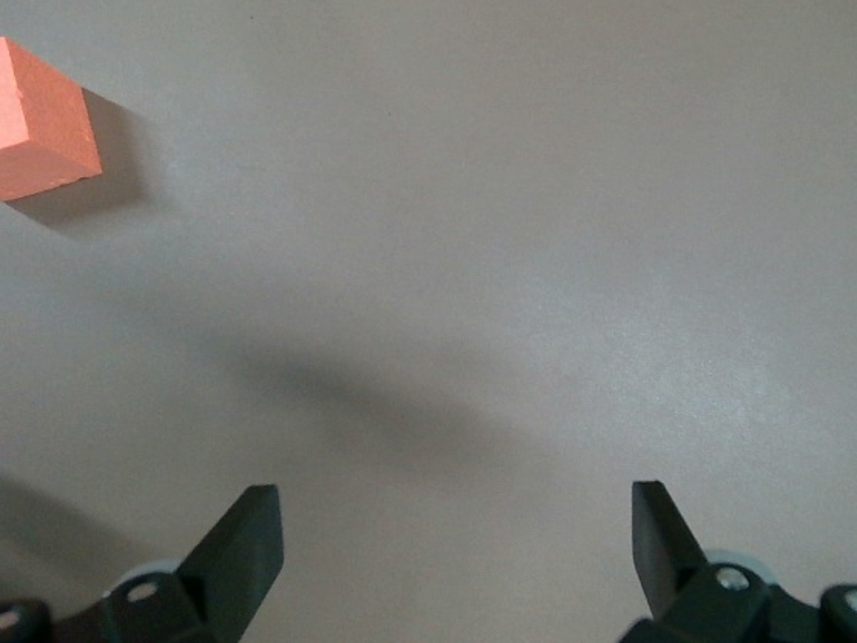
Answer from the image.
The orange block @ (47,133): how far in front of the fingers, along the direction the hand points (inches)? 6.8 inches
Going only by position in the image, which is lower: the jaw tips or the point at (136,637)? the point at (136,637)
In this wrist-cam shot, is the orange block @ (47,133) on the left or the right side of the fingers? left
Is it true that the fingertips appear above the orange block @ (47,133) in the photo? no
